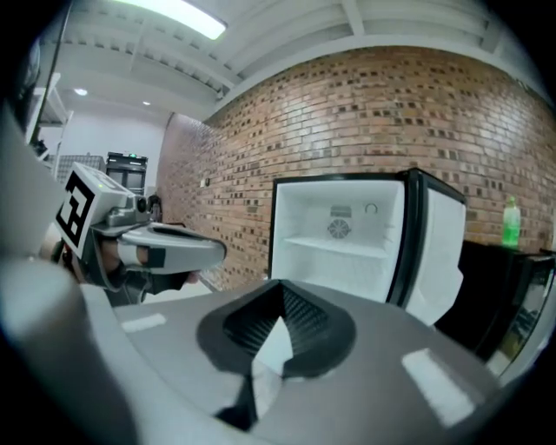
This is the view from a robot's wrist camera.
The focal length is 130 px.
the point at (192, 209) distance from lens: 72 in
the point at (387, 183) distance from lens: 11 in
the point at (327, 237) distance from lens: 22 in
the point at (209, 184) distance from lens: 59 in
